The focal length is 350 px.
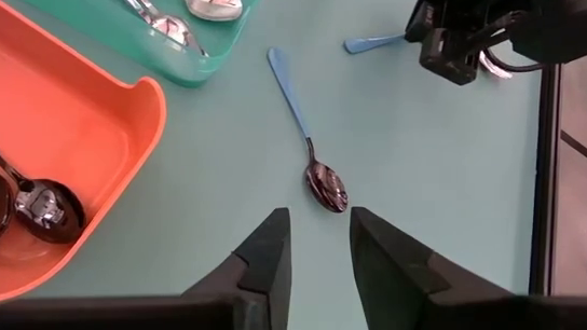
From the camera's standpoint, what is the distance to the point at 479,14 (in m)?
0.32

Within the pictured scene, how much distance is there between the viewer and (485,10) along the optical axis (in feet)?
1.05

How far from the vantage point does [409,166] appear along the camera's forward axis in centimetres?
38.5

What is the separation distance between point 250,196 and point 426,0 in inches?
10.48

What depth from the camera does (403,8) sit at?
44.8 centimetres

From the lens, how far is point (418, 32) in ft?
1.21

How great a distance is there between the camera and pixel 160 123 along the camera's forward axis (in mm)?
199

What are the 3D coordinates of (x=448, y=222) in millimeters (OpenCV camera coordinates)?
(169, 63, 389)

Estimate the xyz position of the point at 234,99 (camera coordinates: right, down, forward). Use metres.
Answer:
(-0.053, -0.058, 0.315)

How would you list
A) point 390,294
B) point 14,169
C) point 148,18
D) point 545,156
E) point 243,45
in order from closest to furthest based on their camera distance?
1. point 390,294
2. point 14,169
3. point 148,18
4. point 243,45
5. point 545,156

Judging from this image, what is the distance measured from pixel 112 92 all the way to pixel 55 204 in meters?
0.08

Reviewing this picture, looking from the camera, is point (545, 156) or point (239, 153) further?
point (545, 156)

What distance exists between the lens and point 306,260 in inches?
12.04

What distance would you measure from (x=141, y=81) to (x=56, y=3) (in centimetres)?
12.5

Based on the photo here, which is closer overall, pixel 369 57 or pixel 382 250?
pixel 382 250

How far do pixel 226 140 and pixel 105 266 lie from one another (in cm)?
13.4

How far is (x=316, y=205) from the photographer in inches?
12.76

